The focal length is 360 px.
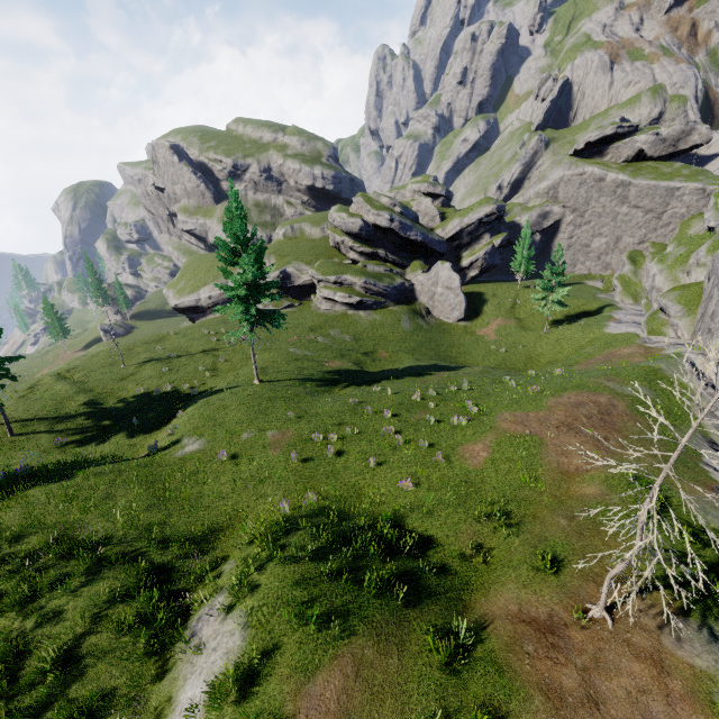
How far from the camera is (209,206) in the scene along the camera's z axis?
71.4m

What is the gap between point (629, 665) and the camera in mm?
8891

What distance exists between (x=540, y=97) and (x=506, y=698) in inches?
3964

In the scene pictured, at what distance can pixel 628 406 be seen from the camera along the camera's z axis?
21.1 m

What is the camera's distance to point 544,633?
385 inches

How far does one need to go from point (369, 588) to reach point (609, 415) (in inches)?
667

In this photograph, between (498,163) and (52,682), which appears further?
(498,163)

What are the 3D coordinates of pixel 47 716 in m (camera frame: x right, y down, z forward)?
(-8.48, 9.70, 9.77)

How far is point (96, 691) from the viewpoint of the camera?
10133 mm

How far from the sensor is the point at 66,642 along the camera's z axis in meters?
11.4

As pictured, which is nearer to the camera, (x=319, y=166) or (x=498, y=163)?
(x=319, y=166)

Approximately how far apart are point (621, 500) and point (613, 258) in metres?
59.6

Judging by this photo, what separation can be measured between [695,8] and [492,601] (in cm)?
12105

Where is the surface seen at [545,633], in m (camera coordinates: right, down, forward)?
(5.06, 7.44, 9.78)

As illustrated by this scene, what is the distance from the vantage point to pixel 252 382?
3095 centimetres

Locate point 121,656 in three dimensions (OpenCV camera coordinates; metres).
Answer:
(-7.29, 9.11, 11.02)

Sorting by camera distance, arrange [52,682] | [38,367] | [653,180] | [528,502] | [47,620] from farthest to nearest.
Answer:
[38,367]
[653,180]
[528,502]
[47,620]
[52,682]

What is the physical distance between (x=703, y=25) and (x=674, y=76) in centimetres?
1906

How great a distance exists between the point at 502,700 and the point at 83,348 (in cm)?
8480

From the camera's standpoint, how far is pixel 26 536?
49.8 feet

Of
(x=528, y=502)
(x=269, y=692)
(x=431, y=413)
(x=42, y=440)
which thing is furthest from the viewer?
(x=42, y=440)

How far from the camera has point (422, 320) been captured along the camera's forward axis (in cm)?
5206

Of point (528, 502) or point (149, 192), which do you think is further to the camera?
point (149, 192)
